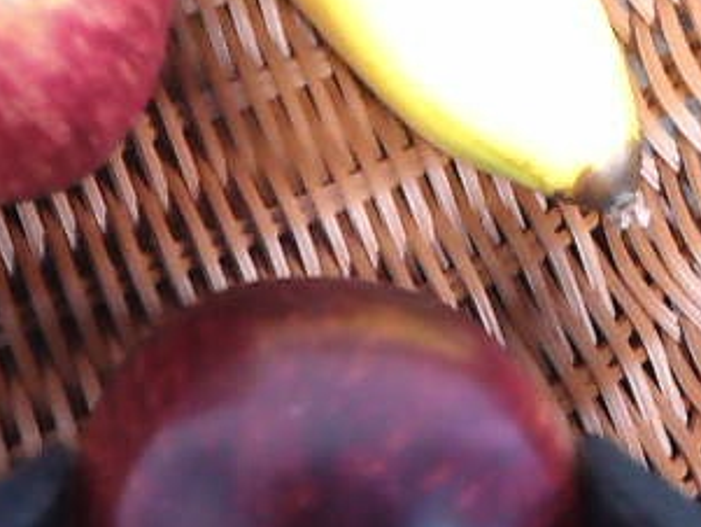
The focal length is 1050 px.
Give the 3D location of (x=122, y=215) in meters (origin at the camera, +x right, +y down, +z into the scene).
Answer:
(-0.038, -0.008, 0.174)

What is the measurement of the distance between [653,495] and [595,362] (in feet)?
0.229

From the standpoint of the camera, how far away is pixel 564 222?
181 millimetres

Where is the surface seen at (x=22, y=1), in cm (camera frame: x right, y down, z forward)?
(-3.7, -3.0, 11.8)

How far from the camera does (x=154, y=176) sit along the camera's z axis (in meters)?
0.176

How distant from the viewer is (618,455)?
0.116 metres

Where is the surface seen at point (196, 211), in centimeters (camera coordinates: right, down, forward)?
(-2.6, -0.9, 17.5)

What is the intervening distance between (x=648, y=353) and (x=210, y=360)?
0.306 feet

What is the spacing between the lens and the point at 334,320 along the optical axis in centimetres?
11.0

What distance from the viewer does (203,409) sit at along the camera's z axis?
0.104 meters

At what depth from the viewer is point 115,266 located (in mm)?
174

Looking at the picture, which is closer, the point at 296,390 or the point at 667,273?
the point at 296,390

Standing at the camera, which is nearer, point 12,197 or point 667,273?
point 12,197

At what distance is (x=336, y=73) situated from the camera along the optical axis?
7.17 inches

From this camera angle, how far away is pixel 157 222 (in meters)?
0.174

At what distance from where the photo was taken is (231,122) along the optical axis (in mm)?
179

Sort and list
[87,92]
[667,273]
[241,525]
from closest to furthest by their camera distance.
[241,525] → [87,92] → [667,273]

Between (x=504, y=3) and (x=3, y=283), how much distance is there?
0.293 feet

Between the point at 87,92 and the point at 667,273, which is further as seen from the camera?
the point at 667,273

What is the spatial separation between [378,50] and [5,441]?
83 millimetres

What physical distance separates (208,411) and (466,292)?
8.2 centimetres

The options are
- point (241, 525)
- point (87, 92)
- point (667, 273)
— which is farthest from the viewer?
point (667, 273)

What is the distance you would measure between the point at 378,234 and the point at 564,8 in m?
0.051
